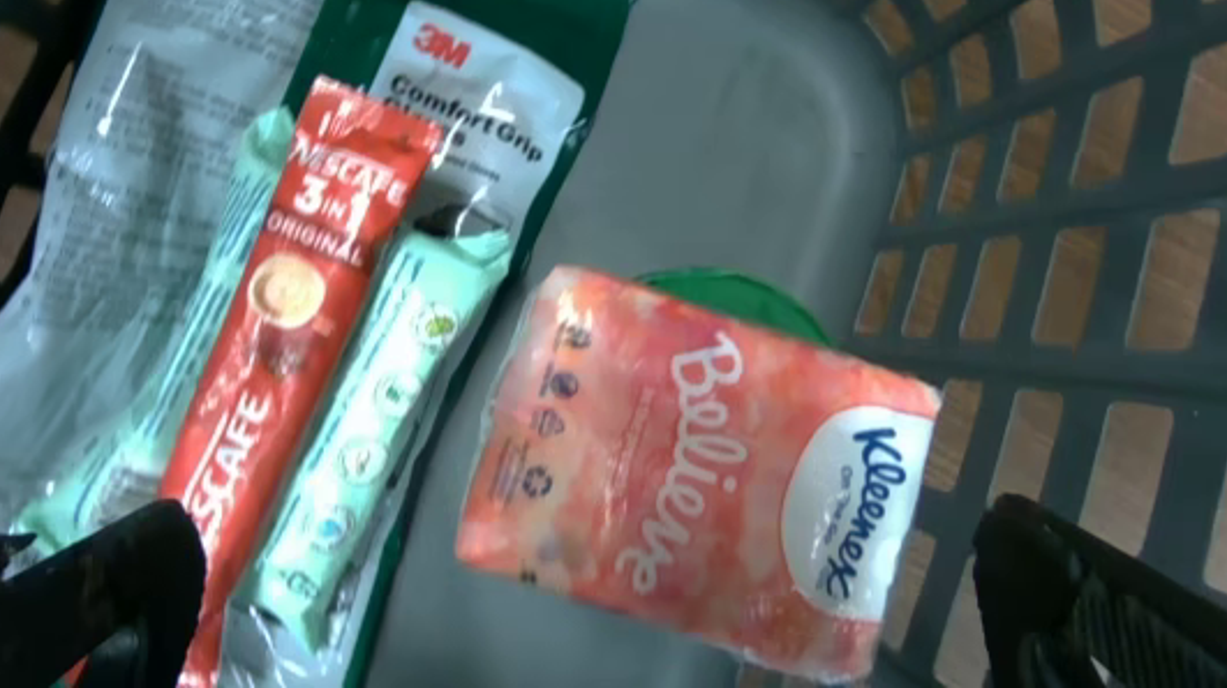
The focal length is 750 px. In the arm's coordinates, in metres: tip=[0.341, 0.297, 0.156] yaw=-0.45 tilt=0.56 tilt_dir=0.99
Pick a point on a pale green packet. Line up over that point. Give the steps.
Pale green packet: at (444, 273)
Going straight down, the gripper lands at: (574, 499)
Gap right in the image: about -0.029 m
Gap up in the image: about 0.042 m
Image right, in the arm's axes = (cos(yaw), sin(yaw)) = (cos(-0.45), sin(-0.45)) = (0.900, -0.435)
Image up, in the arm's axes = (-sin(yaw), cos(yaw)) = (0.435, 0.900)
Move = gap right * image right + gap up * image up = -0.029 * (0.900, -0.435) + 0.042 * (0.435, 0.900) = (-0.008, 0.050) m
New position = tip + move = (0.341, 0.297) + (-0.008, 0.050) = (0.333, 0.347) m
Length of the move = sqrt((-0.008)^2 + 0.050^2) = 0.051 m
Lined up already (within 0.02 m)? 0.051 >= 0.02, so no
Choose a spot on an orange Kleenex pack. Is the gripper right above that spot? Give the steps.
Orange Kleenex pack: at (696, 483)
Going straight down, the gripper lands at: (574, 499)
Gap right in the image: about 0.020 m
Gap up in the image: about 0.002 m
Image right, in the arm's axes = (cos(yaw), sin(yaw)) = (cos(-0.45), sin(-0.45)) = (0.900, -0.435)
Image up, in the arm's axes = (-sin(yaw), cos(yaw)) = (0.435, 0.900)
Move = gap right * image right + gap up * image up = 0.020 * (0.900, -0.435) + 0.002 * (0.435, 0.900) = (0.019, -0.007) m
New position = tip + move = (0.341, 0.297) + (0.019, -0.007) = (0.360, 0.290) m
Length of the move = sqrt(0.019^2 + (-0.007)^2) = 0.02025 m
Lined up (within 0.02 m)? 0.02025 >= 0.02, so no
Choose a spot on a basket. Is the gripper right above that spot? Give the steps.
Basket: at (1071, 3)
Going straight down, the gripper lands at: (574, 499)
Gap right in the image: about 0.114 m
Gap up in the image: about 0.104 m
Image right, in the arm's axes = (cos(yaw), sin(yaw)) = (cos(-0.45), sin(-0.45)) = (0.900, -0.435)
Image up, in the arm's axes = (-sin(yaw), cos(yaw)) = (0.435, 0.900)
Move = gap right * image right + gap up * image up = 0.114 * (0.900, -0.435) + 0.104 * (0.435, 0.900) = (0.148, 0.044) m
New position = tip + move = (0.341, 0.297) + (0.148, 0.044) = (0.489, 0.341) m
Length of the move = sqrt(0.148^2 + 0.044^2) = 0.154 m
Lined up (within 0.02 m)? 0.154 >= 0.02, so no
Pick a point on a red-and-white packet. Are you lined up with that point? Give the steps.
Red-and-white packet: at (363, 144)
Going straight down, the gripper lands at: (574, 499)
Gap right in the image: about -0.048 m
Gap up in the image: about 0.071 m
Image right, in the arm's axes = (cos(yaw), sin(yaw)) = (cos(-0.45), sin(-0.45)) = (0.900, -0.435)
Image up, in the arm's axes = (-sin(yaw), cos(yaw)) = (0.435, 0.900)
Move = gap right * image right + gap up * image up = -0.048 * (0.900, -0.435) + 0.071 * (0.435, 0.900) = (-0.012, 0.085) m
New position = tip + move = (0.341, 0.297) + (-0.012, 0.085) = (0.329, 0.382) m
Length of the move = sqrt((-0.012)^2 + 0.085^2) = 0.086 m
Lined up (within 0.02 m)? 0.086 >= 0.02, so no
